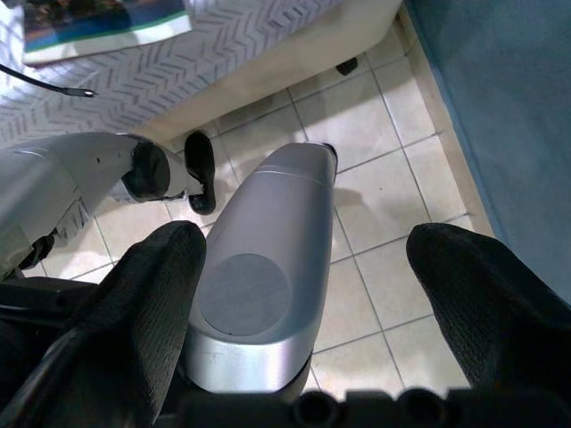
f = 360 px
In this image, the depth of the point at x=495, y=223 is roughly 26 inches.
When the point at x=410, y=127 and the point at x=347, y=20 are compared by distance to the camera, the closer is the point at x=347, y=20.
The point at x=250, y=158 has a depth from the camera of 30 inches.
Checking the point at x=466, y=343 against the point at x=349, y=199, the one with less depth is the point at x=466, y=343.
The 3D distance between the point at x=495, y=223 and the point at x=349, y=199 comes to 11 inches.
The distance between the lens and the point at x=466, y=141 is 25 inches.
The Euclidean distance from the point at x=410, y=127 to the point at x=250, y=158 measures 13 inches.
